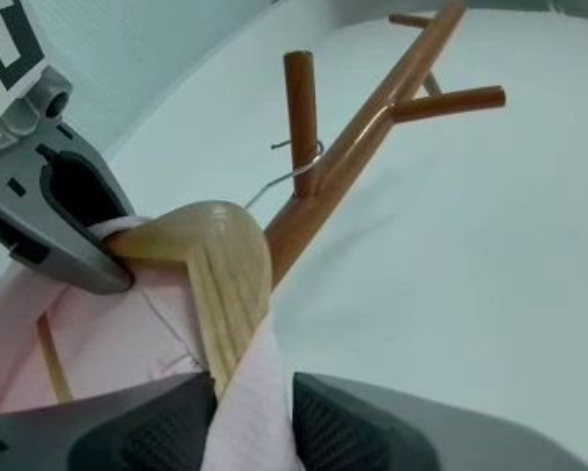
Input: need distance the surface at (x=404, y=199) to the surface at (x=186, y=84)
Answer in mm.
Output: The distance is about 742mm.
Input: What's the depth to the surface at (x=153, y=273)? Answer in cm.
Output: It's 12.4cm away.
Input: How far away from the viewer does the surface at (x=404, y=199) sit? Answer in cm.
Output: Estimated at 43.5cm.
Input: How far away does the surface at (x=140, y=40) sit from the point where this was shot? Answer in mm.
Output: I'd say 582mm.
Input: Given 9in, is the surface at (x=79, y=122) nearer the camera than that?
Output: No
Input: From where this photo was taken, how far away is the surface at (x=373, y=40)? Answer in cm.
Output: Approximately 78.4cm.
